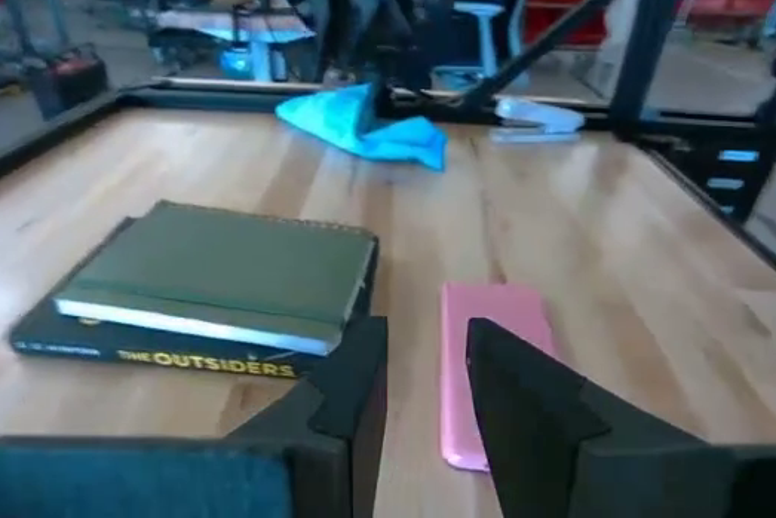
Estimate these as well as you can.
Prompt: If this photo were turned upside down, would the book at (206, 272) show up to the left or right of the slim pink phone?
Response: right

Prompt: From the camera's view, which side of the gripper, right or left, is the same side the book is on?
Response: left

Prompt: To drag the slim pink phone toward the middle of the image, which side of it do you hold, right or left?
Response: left

